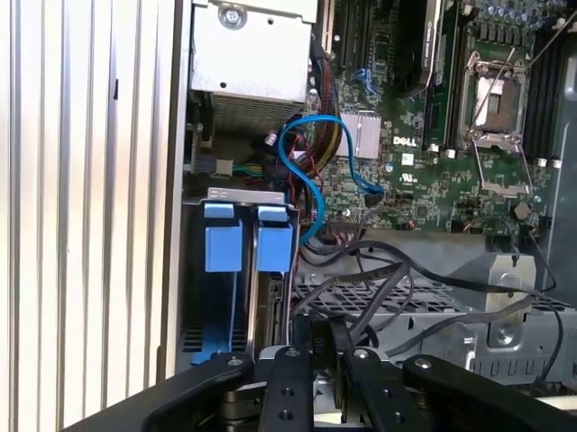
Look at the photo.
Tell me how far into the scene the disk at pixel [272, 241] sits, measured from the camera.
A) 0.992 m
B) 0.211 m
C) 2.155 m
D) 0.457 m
B) 0.211 m
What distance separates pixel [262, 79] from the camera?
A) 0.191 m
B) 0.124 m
A) 0.191 m
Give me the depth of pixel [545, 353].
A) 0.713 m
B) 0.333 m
B) 0.333 m
